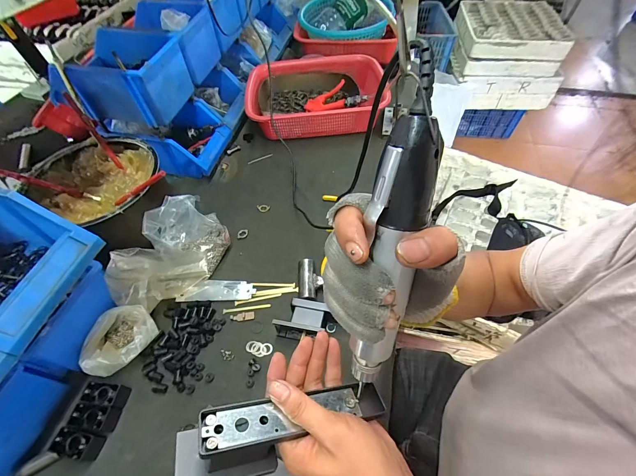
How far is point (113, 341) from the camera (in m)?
0.45
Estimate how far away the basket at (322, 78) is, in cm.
81.2
